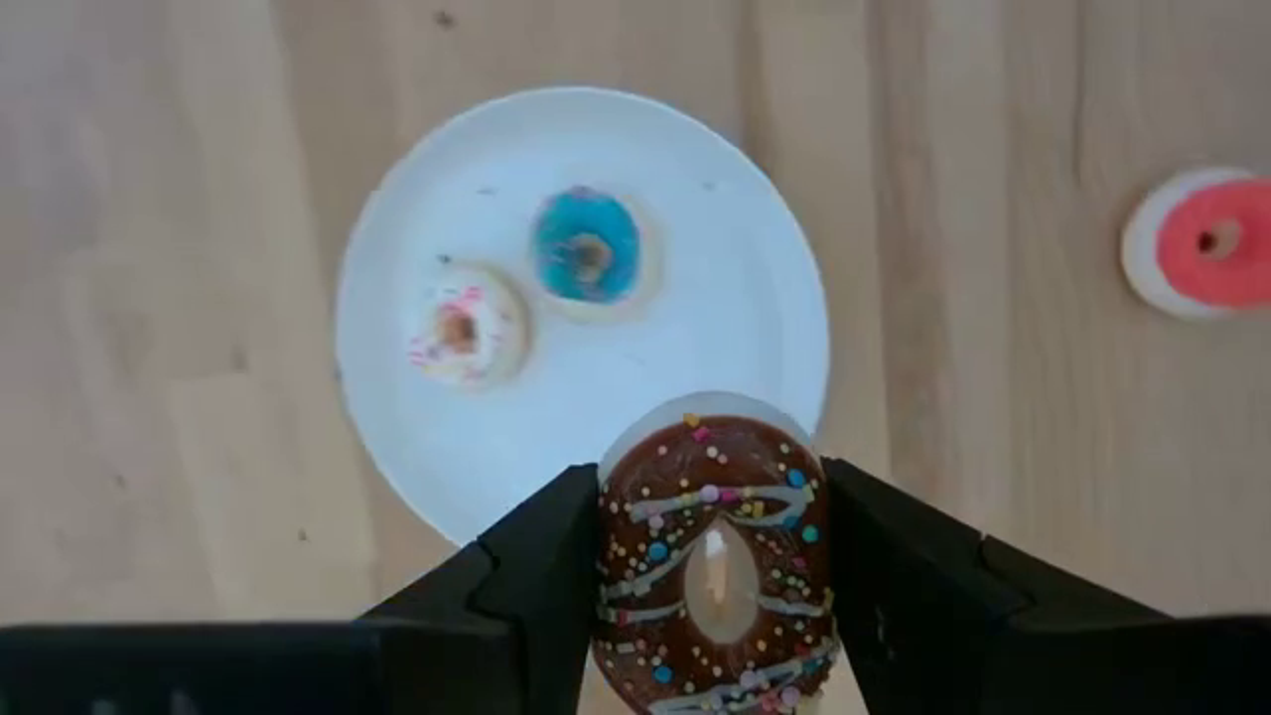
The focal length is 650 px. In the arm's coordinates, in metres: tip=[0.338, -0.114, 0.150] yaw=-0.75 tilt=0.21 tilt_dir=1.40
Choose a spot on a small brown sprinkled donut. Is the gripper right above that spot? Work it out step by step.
Small brown sprinkled donut: pixel (713, 563)
Going straight down, the gripper lands at: (700, 477)
Offset right in the image ≈ 0.002 m
Offset up in the image ≈ -0.004 m
Image right, in the arm's axes = (cos(yaw), sin(yaw)) = (cos(-0.75), sin(-0.75)) = (0.732, -0.682)
Image up, in the arm's axes = (-sin(yaw), cos(yaw)) = (0.682, 0.732)
Move = offset right * image right + offset up * image up = 0.002 * (0.732, -0.682) + (-0.004) * (0.682, 0.732) = (-0.001, -0.004) m
Target = tip + move = (0.338, -0.114) + (-0.001, -0.004) = (0.337, -0.118) m
Distance to move = sqrt((-0.001)^2 + (-0.004)^2) = 0.004 m
Lined up (within 0.02 m)? 0.004 < 0.02, so yes
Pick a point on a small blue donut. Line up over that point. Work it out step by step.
Small blue donut: pixel (590, 247)
Going straight down, the gripper lands at: (700, 477)
Offset right in the image ≈ -0.045 m
Offset up in the image ≈ 0.040 m
Image right, in the arm's axes = (cos(yaw), sin(yaw)) = (cos(-0.75), sin(-0.75)) = (0.732, -0.682)
Image up, in the arm's axes = (-sin(yaw), cos(yaw)) = (0.682, 0.732)
Move = offset right * image right + offset up * image up = -0.045 * (0.732, -0.682) + 0.040 * (0.682, 0.732) = (-0.006, 0.060) m
Target = tip + move = (0.338, -0.114) + (-0.006, 0.060) = (0.332, -0.054) m
Distance to move = sqrt((-0.006)^2 + 0.060^2) = 0.060 m
Lined up already (within 0.02 m)? 0.060 >= 0.02, so no
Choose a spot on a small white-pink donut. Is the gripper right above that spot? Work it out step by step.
Small white-pink donut: pixel (467, 330)
Going straight down, the gripper lands at: (700, 477)
Offset right in the image ≈ -0.098 m
Offset up in the image ≈ 0.007 m
Image right, in the arm's axes = (cos(yaw), sin(yaw)) = (cos(-0.75), sin(-0.75)) = (0.732, -0.682)
Image up, in the arm's axes = (-sin(yaw), cos(yaw)) = (0.682, 0.732)
Move = offset right * image right + offset up * image up = -0.098 * (0.732, -0.682) + 0.007 * (0.682, 0.732) = (-0.067, 0.072) m
Target = tip + move = (0.338, -0.114) + (-0.067, 0.072) = (0.271, -0.042) m
Distance to move = sqrt((-0.067)^2 + 0.072^2) = 0.098 m
Lined up (within 0.02 m)? 0.098 >= 0.02, so no
